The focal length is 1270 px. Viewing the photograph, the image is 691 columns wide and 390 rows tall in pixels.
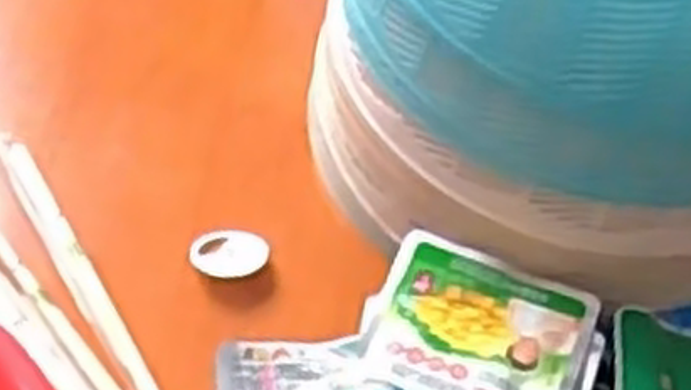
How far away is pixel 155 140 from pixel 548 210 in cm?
21.4

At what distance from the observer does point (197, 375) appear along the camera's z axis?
55.7cm

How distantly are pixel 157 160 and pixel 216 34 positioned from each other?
10.9 centimetres

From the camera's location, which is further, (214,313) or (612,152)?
(214,313)

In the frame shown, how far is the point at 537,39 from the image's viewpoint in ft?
1.616

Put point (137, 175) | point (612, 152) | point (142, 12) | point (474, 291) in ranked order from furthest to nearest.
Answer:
1. point (142, 12)
2. point (137, 175)
3. point (474, 291)
4. point (612, 152)

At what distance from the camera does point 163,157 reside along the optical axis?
64.5cm

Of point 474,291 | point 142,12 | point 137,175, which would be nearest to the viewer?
point 474,291

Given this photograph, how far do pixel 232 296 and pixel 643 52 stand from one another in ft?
0.717

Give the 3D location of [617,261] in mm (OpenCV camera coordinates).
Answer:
(115, 28, 560)

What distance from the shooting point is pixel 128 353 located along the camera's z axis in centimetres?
55.7

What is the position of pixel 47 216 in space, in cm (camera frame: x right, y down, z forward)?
(-14.3, 1.0, 59.8)

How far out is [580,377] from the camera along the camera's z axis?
54.2 cm

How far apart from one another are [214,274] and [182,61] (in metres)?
0.158

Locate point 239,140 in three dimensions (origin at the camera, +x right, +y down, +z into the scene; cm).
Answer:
(-5.6, -2.9, 66.5)

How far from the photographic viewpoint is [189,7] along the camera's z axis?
2.396 ft

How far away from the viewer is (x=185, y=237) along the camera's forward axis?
0.608 metres

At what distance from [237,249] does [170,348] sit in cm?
6.4

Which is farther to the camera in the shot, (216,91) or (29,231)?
(216,91)

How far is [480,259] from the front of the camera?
0.580 metres

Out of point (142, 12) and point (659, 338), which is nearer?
point (659, 338)

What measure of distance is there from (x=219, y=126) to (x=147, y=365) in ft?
0.526

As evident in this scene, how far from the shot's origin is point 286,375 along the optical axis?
1.858 ft
